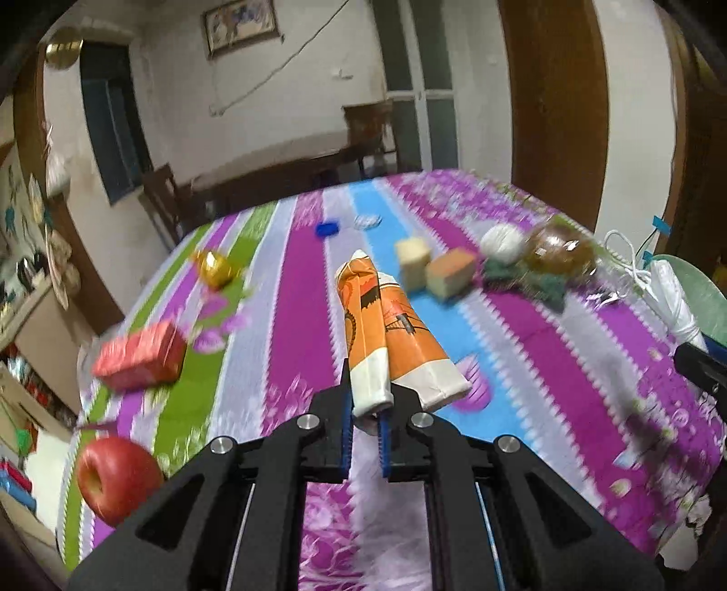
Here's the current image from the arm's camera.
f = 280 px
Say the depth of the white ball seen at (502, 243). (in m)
approx. 0.25 meters
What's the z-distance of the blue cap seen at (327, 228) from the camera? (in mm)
approx. 417 millimeters
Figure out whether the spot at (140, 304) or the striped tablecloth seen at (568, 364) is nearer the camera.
the striped tablecloth seen at (568, 364)
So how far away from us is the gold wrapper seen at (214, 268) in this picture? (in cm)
approx. 34 centimeters
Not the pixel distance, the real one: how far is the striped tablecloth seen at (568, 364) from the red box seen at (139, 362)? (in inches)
approx. 15 inches
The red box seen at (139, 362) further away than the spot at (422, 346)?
yep
